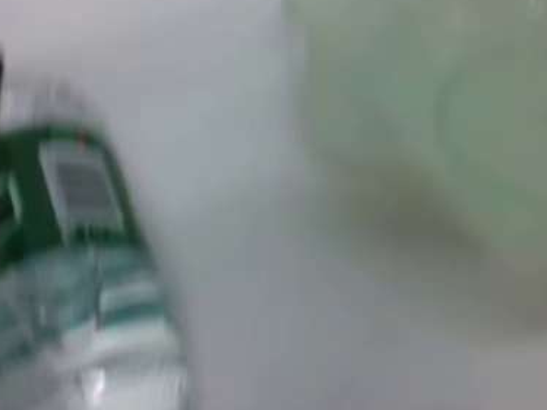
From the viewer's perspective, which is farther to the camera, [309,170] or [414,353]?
[309,170]

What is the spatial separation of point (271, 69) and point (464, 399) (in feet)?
0.565

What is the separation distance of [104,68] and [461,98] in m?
0.156

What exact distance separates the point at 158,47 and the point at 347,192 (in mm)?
118

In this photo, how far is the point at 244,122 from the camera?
0.373 m

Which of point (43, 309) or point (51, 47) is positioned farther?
point (51, 47)

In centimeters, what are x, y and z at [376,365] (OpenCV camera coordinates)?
(3.5, 5.5, 30.1)

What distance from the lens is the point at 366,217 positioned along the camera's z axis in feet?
1.114

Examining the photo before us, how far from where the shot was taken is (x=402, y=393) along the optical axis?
294 mm

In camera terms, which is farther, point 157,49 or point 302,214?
point 157,49

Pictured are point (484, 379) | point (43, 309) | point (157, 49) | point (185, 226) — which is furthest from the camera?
point (157, 49)

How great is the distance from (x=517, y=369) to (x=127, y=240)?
0.136 m

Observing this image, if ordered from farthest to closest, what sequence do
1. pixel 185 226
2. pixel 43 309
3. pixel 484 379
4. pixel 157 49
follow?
pixel 157 49 > pixel 185 226 > pixel 484 379 > pixel 43 309

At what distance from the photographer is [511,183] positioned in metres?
0.344

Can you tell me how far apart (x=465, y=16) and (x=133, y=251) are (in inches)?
7.71

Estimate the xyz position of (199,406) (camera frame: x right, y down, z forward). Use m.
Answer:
(-0.024, 0.066, 0.294)

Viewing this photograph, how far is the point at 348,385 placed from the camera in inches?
11.68

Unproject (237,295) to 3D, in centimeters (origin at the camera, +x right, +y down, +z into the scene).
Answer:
(-1.3, 3.2, 32.1)

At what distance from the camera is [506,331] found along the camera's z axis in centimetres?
30.6

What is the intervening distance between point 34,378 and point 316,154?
155 millimetres

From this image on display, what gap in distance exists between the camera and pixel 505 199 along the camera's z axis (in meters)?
0.339

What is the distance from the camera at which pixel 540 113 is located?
1.201 ft

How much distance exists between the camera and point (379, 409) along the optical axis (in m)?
0.291
